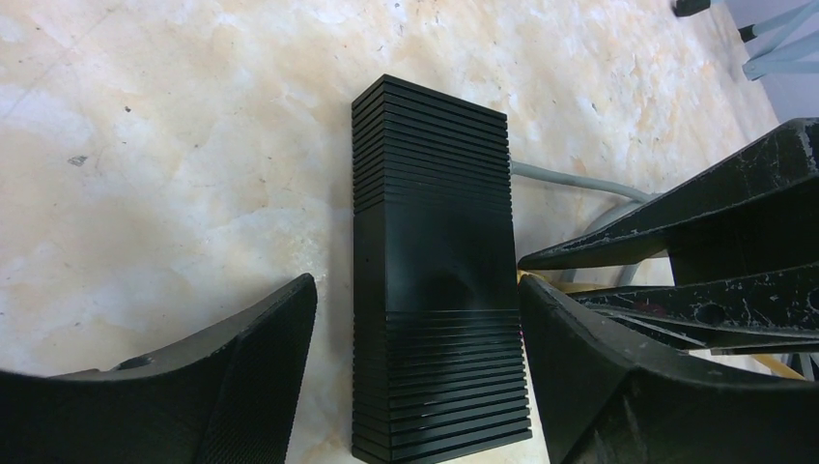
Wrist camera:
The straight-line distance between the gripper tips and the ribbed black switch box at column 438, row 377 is 3 cm.
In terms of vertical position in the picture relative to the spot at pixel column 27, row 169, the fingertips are further down.
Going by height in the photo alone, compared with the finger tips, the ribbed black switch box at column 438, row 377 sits lower.
